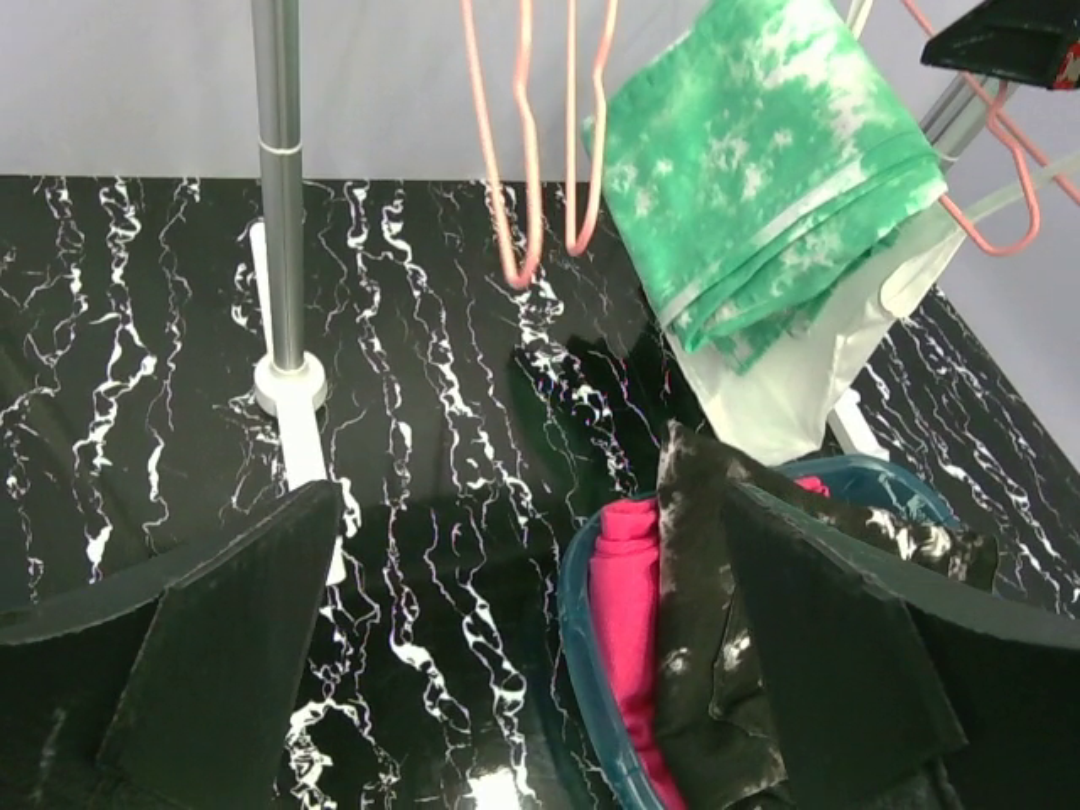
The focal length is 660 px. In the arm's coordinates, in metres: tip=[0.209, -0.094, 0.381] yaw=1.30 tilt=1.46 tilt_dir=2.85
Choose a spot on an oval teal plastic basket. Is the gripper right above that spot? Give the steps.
Oval teal plastic basket: pixel (579, 648)
Going straight down, the gripper lands at: (411, 735)
Offset right in the picture ≈ 0.102 m
Offset up in the picture ≈ 0.049 m
Picture right, in the arm's axes = (cos(yaw), sin(yaw)) = (cos(1.30), sin(1.30)) = (0.267, 0.964)
Picture up, in the arm's axes = (-sin(yaw), cos(yaw)) = (-0.964, 0.267)
Move = offset right × picture right + offset up × picture up = 0.102 × (0.267, 0.964) + 0.049 × (-0.964, 0.267) = (-0.020, 0.111) m
Goal = tip + move = (0.209, -0.094) + (-0.020, 0.111) = (0.189, 0.017) m
Distance to move = √((-0.020)² + 0.111²) = 0.113 m
Lined up (within 0.02 m)? 0.113 ≥ 0.02, so no
